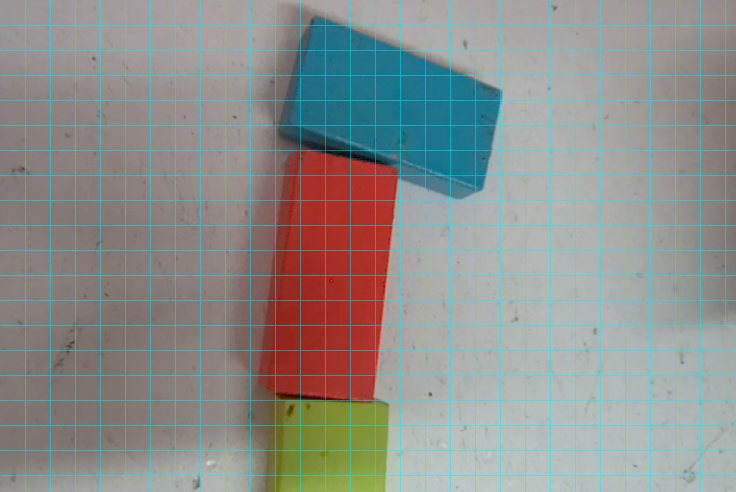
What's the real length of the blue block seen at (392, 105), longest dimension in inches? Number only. 2.3
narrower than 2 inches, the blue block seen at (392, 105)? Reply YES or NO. YES
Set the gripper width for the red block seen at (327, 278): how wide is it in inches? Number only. 1.2
